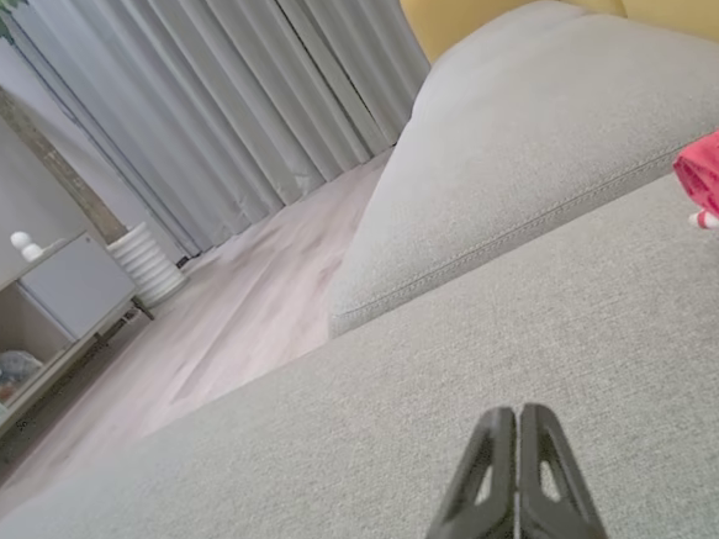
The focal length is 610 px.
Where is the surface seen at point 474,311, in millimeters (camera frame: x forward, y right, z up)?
(350, 65, -23)

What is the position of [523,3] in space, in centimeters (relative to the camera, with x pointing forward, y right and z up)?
(256.9, 66.4, 107.1)

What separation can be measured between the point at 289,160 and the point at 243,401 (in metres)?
3.57

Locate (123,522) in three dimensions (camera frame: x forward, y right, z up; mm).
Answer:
(389, -142, -154)

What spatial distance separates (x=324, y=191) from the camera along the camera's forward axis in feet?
12.14

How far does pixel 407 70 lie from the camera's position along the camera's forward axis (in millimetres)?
3631

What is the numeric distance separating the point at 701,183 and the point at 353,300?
0.45 m

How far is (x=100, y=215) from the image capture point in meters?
3.49

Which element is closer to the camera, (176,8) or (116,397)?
(116,397)

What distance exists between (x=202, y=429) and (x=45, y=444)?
7.204ft

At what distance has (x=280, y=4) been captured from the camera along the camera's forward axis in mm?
3633

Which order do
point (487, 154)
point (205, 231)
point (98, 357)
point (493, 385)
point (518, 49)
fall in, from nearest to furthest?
point (493, 385)
point (487, 154)
point (518, 49)
point (98, 357)
point (205, 231)

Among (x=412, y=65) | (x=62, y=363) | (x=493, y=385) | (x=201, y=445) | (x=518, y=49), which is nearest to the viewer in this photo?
(x=493, y=385)

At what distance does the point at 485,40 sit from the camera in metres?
2.03

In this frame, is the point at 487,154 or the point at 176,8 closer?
the point at 487,154

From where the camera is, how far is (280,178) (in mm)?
3993

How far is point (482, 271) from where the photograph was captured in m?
0.43

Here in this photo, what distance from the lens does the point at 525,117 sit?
75.5 cm

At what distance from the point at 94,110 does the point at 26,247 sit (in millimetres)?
1224

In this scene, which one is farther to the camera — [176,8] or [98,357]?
[176,8]

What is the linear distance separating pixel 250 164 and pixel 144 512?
3712mm

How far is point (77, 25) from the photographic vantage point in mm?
3860

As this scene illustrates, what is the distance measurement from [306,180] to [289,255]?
1.28 meters
